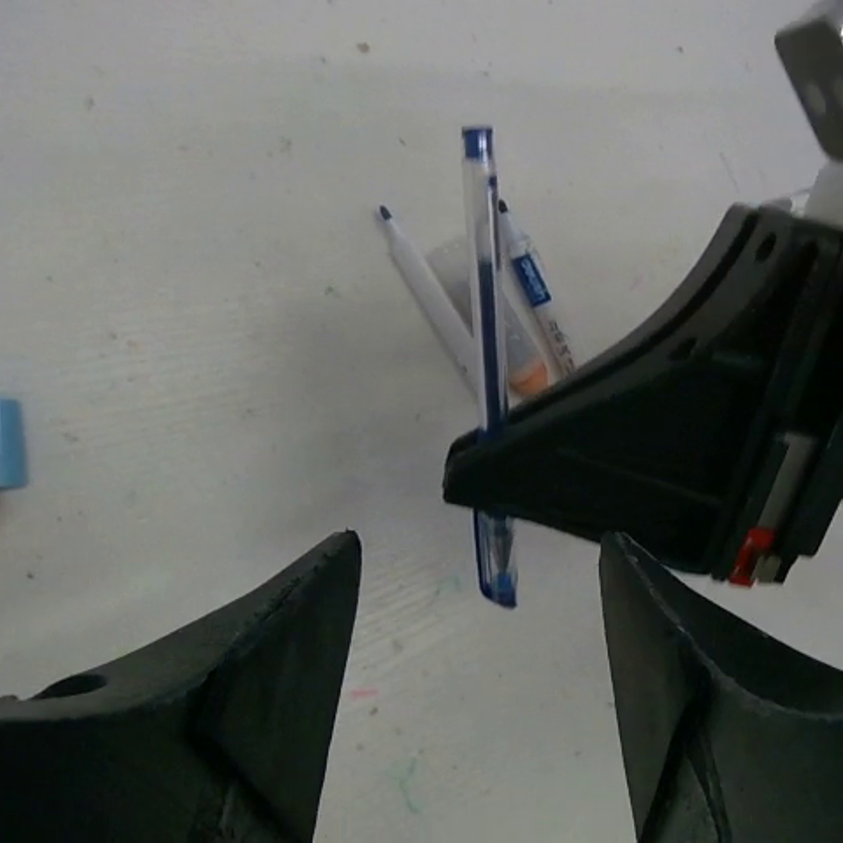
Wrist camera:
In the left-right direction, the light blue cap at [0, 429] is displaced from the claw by 0.166 meters left.
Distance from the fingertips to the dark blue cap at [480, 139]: 0.102 meters.
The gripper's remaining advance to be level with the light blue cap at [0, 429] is 0.072 meters.
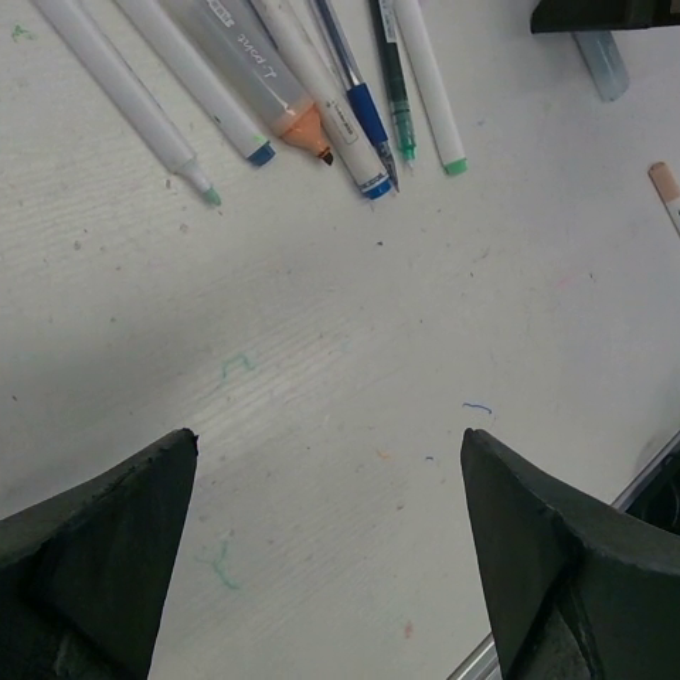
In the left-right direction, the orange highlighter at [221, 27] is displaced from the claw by 0.048 meters left.
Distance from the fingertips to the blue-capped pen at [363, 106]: 0.183 meters.
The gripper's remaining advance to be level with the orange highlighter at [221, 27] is 0.164 meters.
